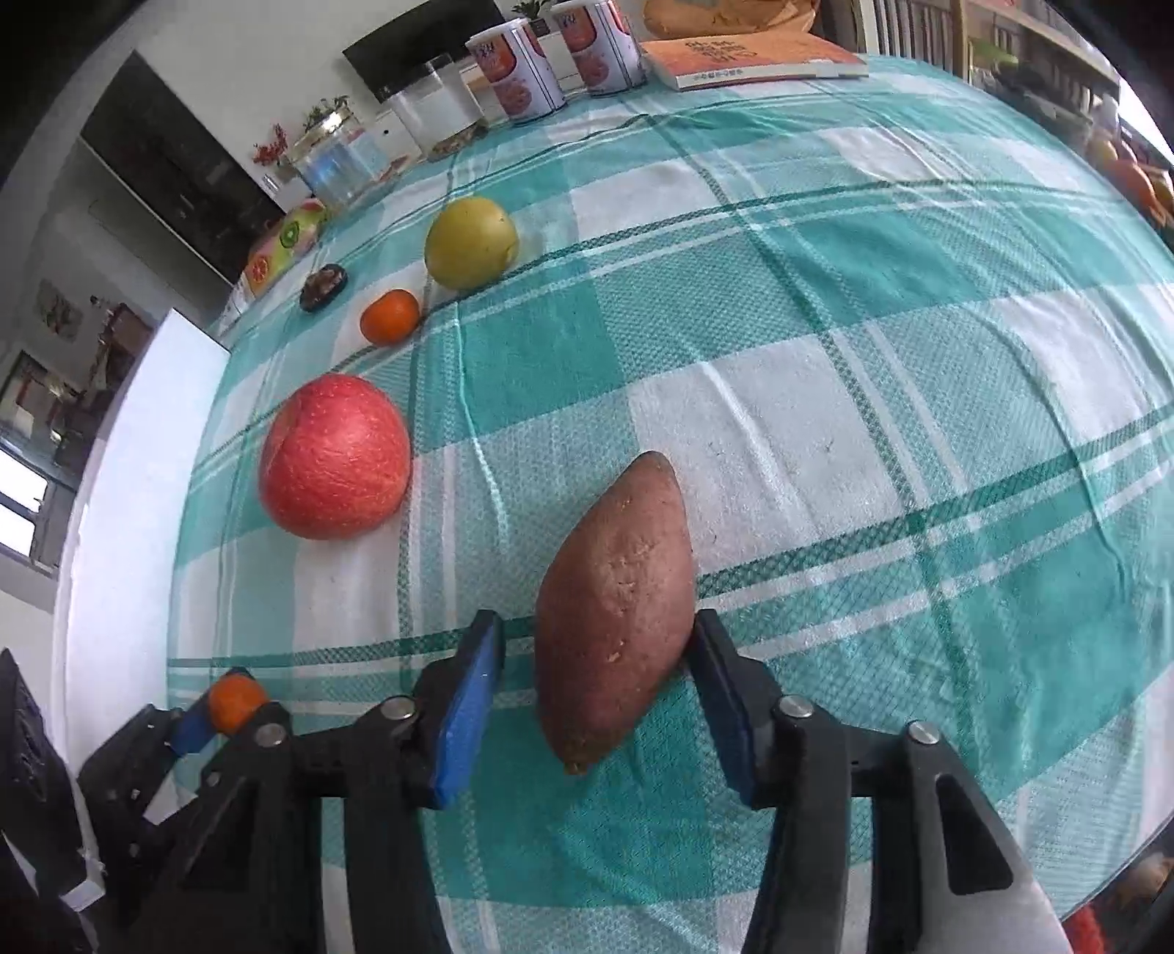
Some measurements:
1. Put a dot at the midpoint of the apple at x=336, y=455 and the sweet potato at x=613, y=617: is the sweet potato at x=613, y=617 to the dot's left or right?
Right
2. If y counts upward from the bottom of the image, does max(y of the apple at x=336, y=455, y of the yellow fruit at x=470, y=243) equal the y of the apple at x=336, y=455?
No
